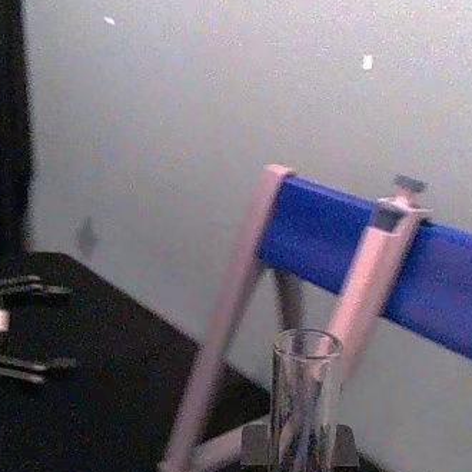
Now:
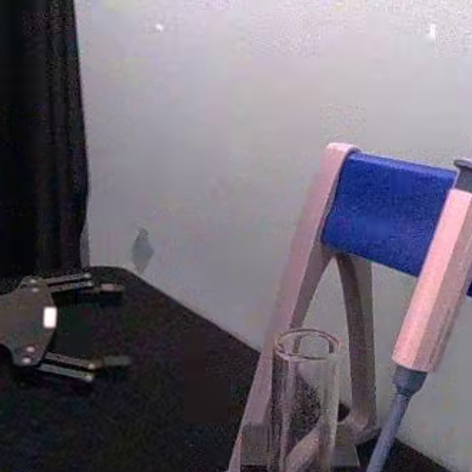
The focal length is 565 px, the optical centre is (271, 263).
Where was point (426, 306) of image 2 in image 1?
[345, 330]
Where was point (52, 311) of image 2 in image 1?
[1, 314]
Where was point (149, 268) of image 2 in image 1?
[94, 255]
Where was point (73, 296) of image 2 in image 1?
[22, 298]
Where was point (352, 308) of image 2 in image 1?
[287, 314]
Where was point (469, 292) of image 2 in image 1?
[384, 314]
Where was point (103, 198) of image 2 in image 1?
[49, 185]
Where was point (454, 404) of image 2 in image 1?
[378, 401]
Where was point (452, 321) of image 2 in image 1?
[368, 342]
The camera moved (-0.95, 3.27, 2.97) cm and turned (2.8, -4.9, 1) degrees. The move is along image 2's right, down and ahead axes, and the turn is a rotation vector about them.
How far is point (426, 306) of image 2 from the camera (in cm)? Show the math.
Same point in image 1: (345, 330)
Lens distortion: small
Corrected for the turn = (345, 330) rotated by (-2.8, 4.9, -1) degrees = (397, 358)
Parallax in y = 358 - 306 = 52 px
Pixels from centre = 358 - 263 = 95 px
Depth = (focal length * move down - pixels from centre * move ahead) / parallax = (565 * 3.27 - 95 * 2.97) / 52 = (1847.55 - 282.15) / 52 = 1565.4 / 52 = 30.1 cm
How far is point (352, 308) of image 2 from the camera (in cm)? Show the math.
Same point in image 1: (287, 314)
Lens distortion: small
Corrected for the turn = (287, 314) rotated by (-2.8, 4.9, -1) degrees = (337, 342)
Parallax in y = 342 - 308 = 34 px
Pixels from centre = 342 - 263 = 79 px
Depth = (focal length * move down - pixels from centre * move ahead) / parallax = (565 * 3.27 - 79 * 2.97) / 34 = (1847.55 - 234.63) / 34 = 1612.92 / 34 = 47.4 cm
